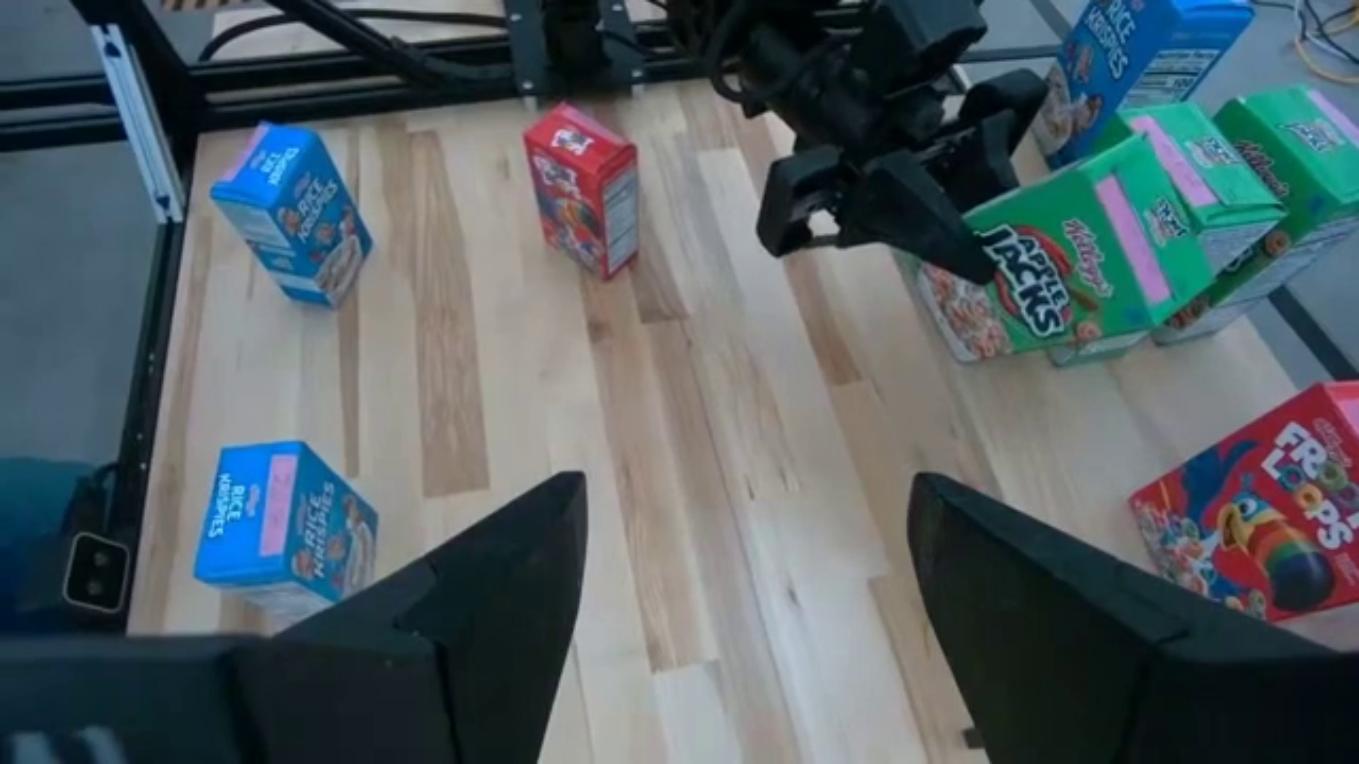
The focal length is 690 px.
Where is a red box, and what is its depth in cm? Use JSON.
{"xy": [582, 160], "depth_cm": 48.5}
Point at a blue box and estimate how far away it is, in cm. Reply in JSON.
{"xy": [1143, 45], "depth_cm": 37.7}
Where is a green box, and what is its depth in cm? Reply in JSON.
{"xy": [1285, 128], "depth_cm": 31.3}
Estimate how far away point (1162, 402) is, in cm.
38.4
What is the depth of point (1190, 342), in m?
0.405
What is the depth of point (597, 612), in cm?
45.7
